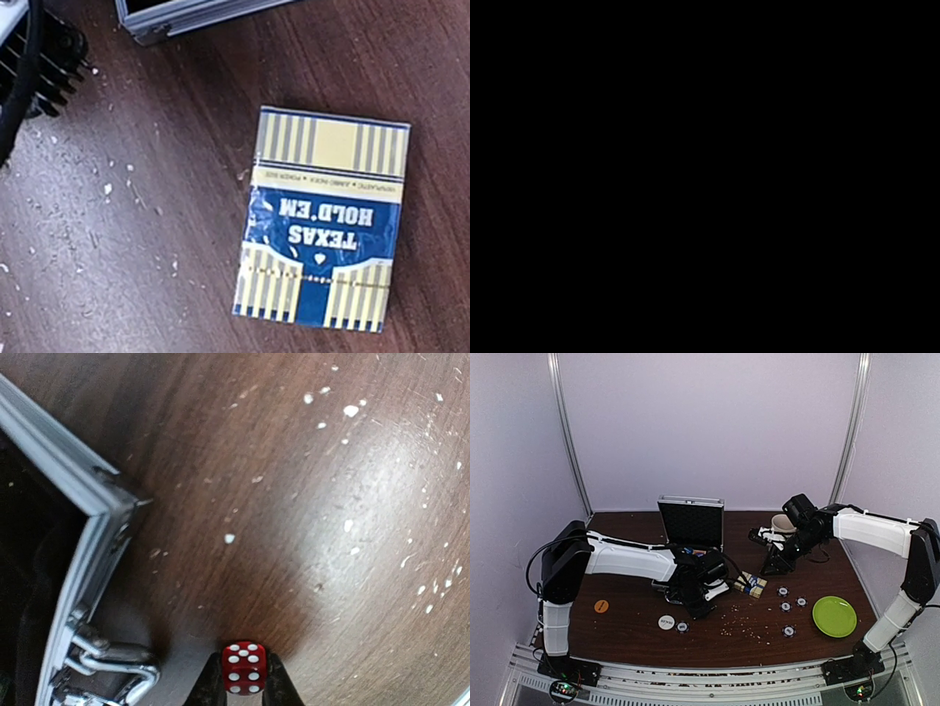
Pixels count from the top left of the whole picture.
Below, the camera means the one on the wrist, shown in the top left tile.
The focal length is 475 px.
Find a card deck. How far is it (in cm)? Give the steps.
Location: (322, 219)
Edge pixels: (307, 326), (337, 116)
Size in pixels = sqrt((337 - 307)^2 + (326 - 116)^2) = 212 px
Real size: about 9.0 cm
Distance from the camera = focal length * real size / size in pixels = 475 * 9.0 / 212 = 20.2 cm
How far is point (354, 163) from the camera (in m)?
0.193
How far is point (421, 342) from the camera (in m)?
0.194
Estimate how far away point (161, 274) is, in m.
0.218
